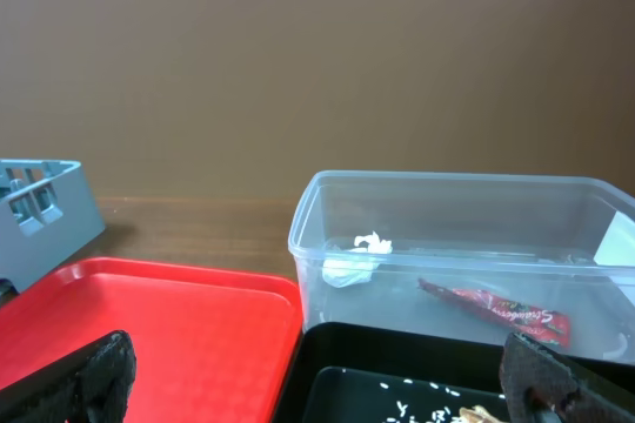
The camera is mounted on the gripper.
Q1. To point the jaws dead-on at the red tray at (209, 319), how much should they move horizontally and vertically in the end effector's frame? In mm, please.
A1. 107 to the left, 182 down

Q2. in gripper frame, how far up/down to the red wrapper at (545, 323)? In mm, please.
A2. 136 down

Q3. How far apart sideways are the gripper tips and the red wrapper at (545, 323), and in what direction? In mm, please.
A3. 180 to the right

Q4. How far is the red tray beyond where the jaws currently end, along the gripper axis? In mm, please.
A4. 224

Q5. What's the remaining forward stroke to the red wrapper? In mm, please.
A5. 167

